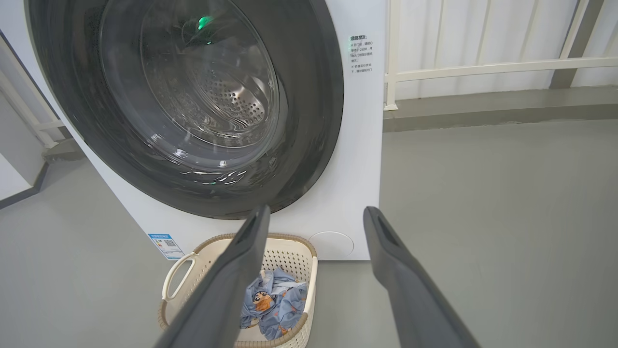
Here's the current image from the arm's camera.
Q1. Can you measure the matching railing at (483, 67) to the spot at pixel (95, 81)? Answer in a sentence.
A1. As the crow flies, the matching railing at (483, 67) to the spot at pixel (95, 81) is 1.354 m.

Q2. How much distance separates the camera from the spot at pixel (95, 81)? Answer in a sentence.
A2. From the lens, the spot at pixel (95, 81) is about 0.371 m away.

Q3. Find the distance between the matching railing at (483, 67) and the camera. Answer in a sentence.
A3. The matching railing at (483, 67) is at a depth of 1.046 m.

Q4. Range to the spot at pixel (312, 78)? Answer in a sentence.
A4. From where the picture was taken, the spot at pixel (312, 78) is about 0.308 m away.

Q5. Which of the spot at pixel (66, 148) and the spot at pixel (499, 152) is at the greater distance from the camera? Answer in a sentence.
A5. Out of the spot at pixel (66, 148) and the spot at pixel (499, 152), the one further from the camera is the spot at pixel (66, 148).

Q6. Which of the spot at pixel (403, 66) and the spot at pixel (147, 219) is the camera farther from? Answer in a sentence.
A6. Between the spot at pixel (403, 66) and the spot at pixel (147, 219), the more distant from the lens is the spot at pixel (403, 66).

